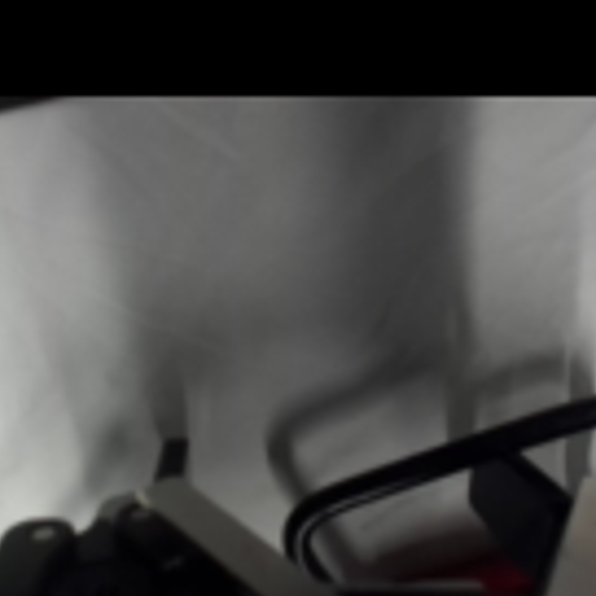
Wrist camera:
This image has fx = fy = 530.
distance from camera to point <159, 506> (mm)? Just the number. 97
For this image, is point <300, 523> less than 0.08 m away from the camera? No.
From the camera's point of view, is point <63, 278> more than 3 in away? Yes.
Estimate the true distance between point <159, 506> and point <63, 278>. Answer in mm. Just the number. 81
